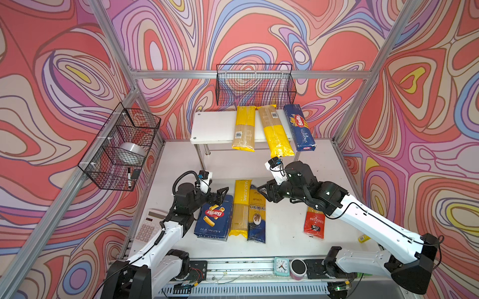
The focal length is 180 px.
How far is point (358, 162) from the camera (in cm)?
106.1
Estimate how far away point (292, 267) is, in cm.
70.9
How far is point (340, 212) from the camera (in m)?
0.472
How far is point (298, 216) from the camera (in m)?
0.908
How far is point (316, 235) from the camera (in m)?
0.830
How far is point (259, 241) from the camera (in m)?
0.810
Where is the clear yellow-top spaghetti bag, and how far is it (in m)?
(244, 140), 0.724 m
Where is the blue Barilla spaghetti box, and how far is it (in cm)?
(304, 141), 69.0 cm
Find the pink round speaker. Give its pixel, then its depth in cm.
(298, 267), 70.9 cm
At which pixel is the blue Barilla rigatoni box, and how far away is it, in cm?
(213, 222), 81.2 cm
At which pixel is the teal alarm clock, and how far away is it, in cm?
(281, 264), 74.8 cm
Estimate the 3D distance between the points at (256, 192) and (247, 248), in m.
0.269
